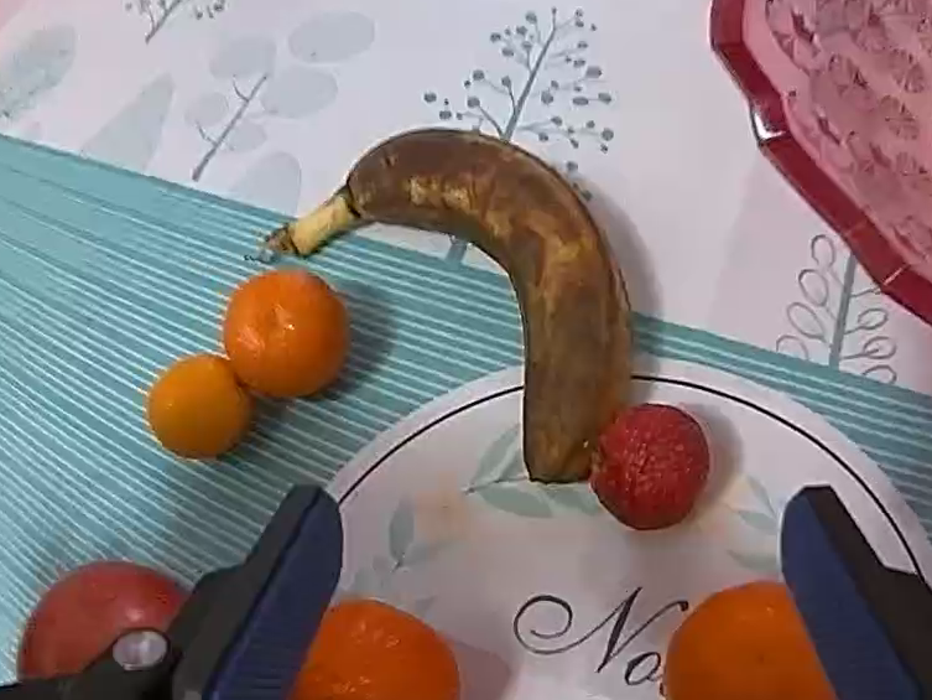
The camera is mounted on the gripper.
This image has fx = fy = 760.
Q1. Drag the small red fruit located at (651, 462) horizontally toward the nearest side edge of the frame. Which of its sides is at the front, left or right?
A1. right

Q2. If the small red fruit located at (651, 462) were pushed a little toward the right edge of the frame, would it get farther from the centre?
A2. yes

